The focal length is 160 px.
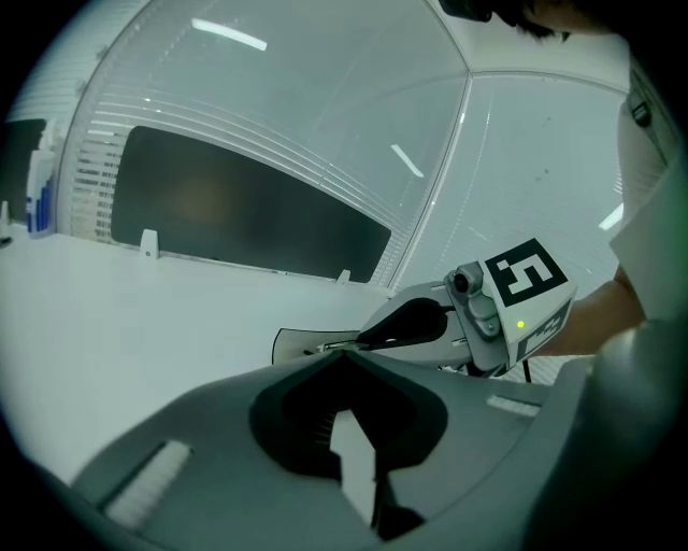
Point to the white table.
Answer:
(129, 323)

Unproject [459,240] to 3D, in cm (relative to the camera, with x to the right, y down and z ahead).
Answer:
(48.6, -13.6, 58.6)

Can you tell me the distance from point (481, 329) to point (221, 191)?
0.456 metres

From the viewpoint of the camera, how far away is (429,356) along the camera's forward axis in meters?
0.115

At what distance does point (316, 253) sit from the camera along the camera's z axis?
48.0 centimetres

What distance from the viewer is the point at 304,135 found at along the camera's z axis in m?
0.328

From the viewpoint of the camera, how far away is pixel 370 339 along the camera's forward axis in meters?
0.165

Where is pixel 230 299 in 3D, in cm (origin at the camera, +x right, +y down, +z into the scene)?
(-20.5, 4.9, 26.0)

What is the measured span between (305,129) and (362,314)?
51.8 centimetres

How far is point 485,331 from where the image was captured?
0.097 meters

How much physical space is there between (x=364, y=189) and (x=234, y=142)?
0.391 m

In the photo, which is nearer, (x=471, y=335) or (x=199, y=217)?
(x=471, y=335)

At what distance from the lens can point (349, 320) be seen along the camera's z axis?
0.399 m

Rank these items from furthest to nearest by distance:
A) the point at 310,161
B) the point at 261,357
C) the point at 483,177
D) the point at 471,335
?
the point at 483,177, the point at 310,161, the point at 261,357, the point at 471,335

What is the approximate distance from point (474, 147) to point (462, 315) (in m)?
0.933

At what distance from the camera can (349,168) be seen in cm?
43.8

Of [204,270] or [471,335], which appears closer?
[471,335]

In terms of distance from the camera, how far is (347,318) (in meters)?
0.403
